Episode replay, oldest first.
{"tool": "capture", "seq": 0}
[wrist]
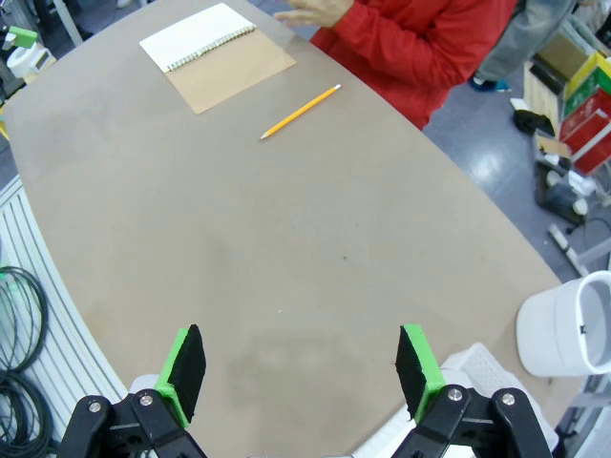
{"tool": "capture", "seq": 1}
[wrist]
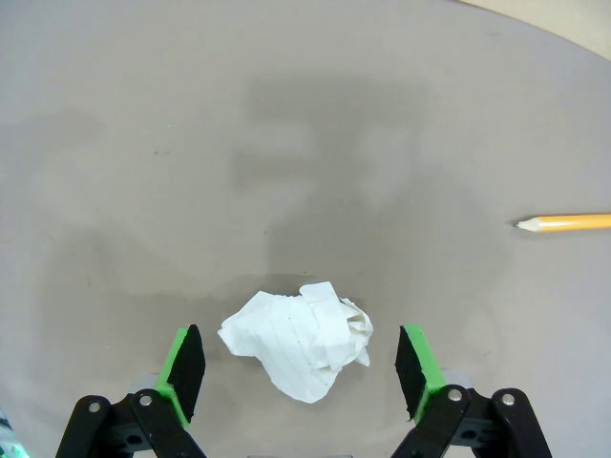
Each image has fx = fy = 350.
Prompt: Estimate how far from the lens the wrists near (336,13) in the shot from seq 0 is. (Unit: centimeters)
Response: 51.7

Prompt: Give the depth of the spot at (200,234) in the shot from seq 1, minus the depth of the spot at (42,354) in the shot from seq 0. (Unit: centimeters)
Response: -35.7

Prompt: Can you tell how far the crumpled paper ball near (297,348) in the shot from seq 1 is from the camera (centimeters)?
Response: 13.0

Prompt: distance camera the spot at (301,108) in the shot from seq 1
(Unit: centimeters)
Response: 14.2

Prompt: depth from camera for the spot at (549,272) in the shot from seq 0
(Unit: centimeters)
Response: 47.9

